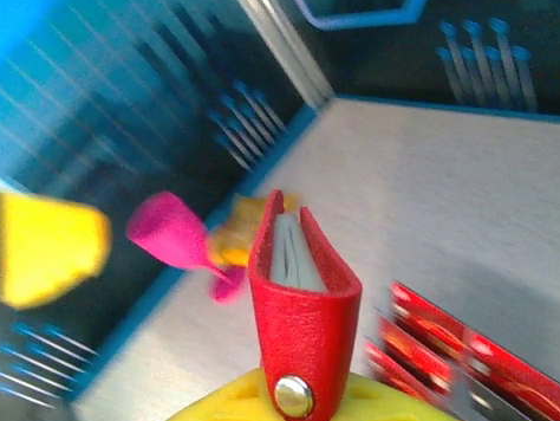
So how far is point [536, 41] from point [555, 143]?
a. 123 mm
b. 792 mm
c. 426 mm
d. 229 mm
a
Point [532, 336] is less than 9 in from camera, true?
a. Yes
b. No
b
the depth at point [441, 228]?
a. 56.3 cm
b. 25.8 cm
a
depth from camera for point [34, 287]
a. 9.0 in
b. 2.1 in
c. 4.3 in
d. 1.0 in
a
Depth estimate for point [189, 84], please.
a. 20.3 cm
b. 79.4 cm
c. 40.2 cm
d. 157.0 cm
b
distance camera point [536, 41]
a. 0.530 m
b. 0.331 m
a
